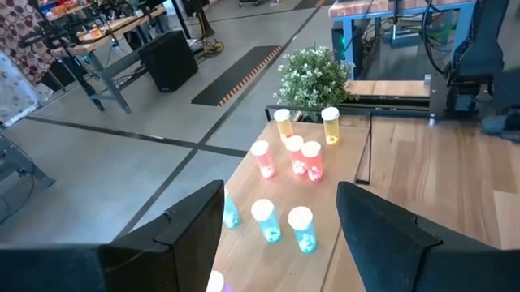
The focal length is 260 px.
Prompt: Is 'go right' good advice for getting the gripper to the pink bottle at (311, 149), judging by the camera view?
Response: Yes

Prompt: In pixel coordinates where y counts downward from the top row, which of the pink bottle at (311, 149) or the white cap at (301, 214) has the smaller y value?
Response: The pink bottle

